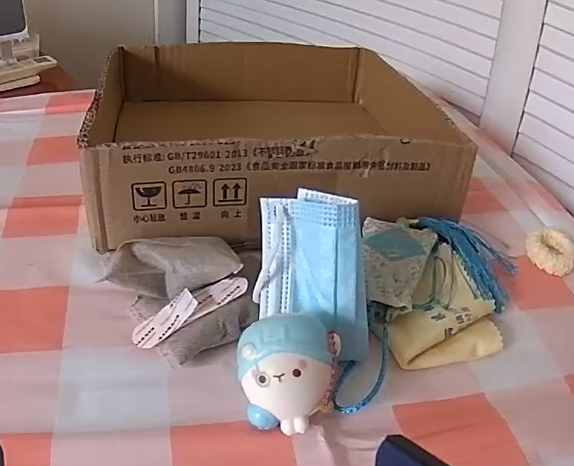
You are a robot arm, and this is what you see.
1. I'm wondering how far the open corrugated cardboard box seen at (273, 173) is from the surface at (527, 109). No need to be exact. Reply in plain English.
My estimate is 37 cm.
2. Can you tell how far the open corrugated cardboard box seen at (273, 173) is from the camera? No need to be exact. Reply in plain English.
Its depth is about 35 cm.
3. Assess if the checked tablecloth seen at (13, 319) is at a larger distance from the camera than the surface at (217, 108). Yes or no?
No.
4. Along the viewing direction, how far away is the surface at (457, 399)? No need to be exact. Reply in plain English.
Depth: 29 cm.
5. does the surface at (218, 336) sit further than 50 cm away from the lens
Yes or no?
No.
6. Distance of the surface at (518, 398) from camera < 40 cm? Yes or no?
Yes.
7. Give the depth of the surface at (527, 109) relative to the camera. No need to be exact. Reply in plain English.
58 cm or so.
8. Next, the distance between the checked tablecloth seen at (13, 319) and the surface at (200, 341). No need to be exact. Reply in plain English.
About 12 cm.
